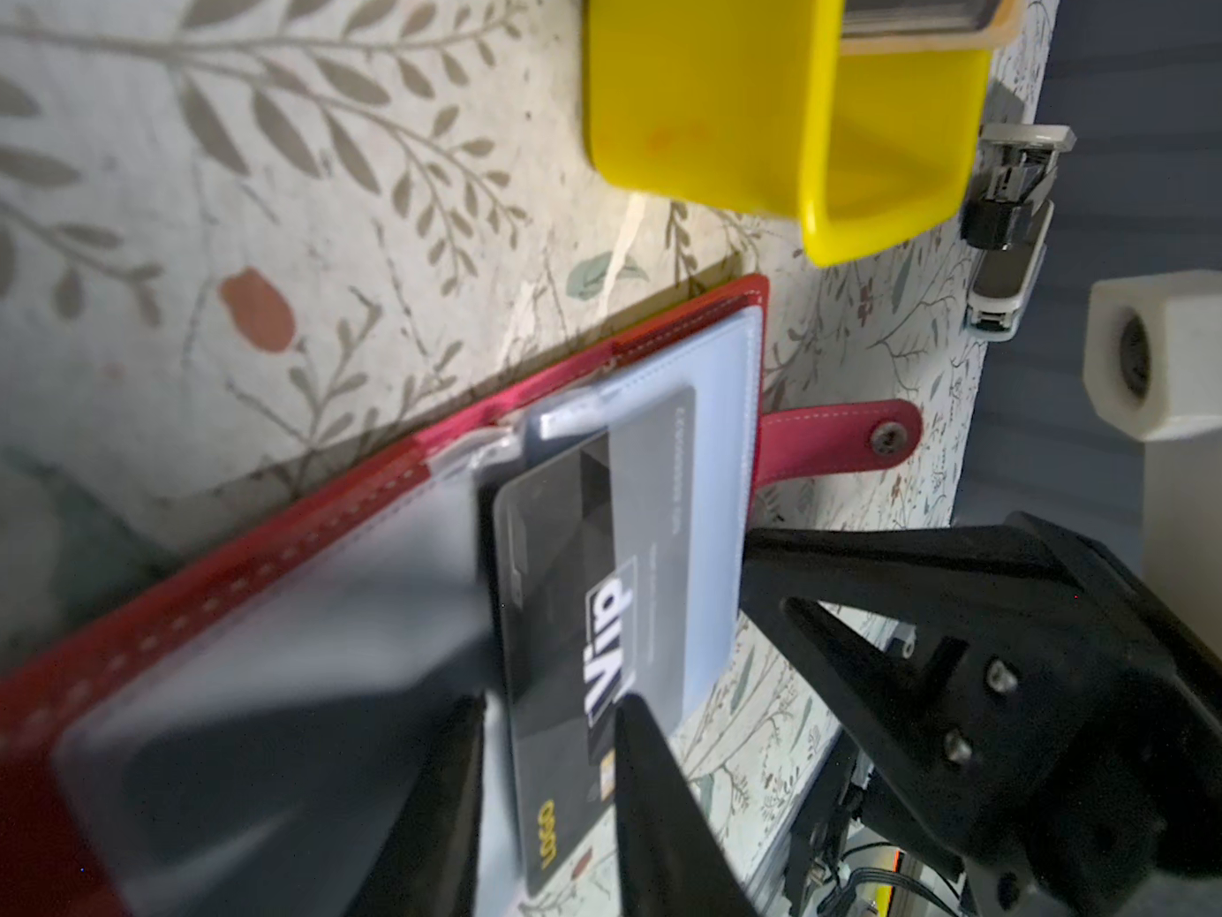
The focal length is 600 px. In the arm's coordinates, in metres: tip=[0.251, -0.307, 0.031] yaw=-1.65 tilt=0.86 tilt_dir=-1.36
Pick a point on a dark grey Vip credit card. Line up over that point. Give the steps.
Dark grey Vip credit card: pixel (618, 625)
Spot straight below the gripper: (542, 728)
Gap right in the image: about 0.017 m
Gap up in the image: about 0.009 m
Image right, in the arm's axes = (cos(yaw), sin(yaw)) = (cos(-1.65), sin(-1.65)) = (-0.079, -0.997)
Image up, in the arm's axes = (-sin(yaw), cos(yaw)) = (0.997, -0.079)
Move = gap right * image right + gap up * image up = 0.017 * (-0.079, -0.997) + 0.009 * (0.997, -0.079) = (0.008, -0.018) m
New position = tip + move = (0.251, -0.307) + (0.008, -0.018) = (0.259, -0.325) m
Distance to move = sqrt(0.008^2 + (-0.018)^2) = 0.01970 m
Lined up before moving (within 0.02 m)? 0.01970 < 0.02, so yes
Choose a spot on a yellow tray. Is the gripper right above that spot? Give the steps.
Yellow tray: pixel (735, 117)
Spot straight below the gripper: (542, 728)
Gap right in the image: about 0.014 m
Gap up in the image: about 0.084 m
Image right, in the arm's axes = (cos(yaw), sin(yaw)) = (cos(-1.65), sin(-1.65)) = (-0.079, -0.997)
Image up, in the arm's axes = (-sin(yaw), cos(yaw)) = (0.997, -0.079)
Move = gap right * image right + gap up * image up = 0.014 * (-0.079, -0.997) + 0.084 * (0.997, -0.079) = (0.083, -0.021) m
New position = tip + move = (0.251, -0.307) + (0.083, -0.021) = (0.334, -0.328) m
Distance to move = sqrt(0.083^2 + (-0.021)^2) = 0.086 m
Lined up (within 0.02 m)? 0.086 >= 0.02, so no
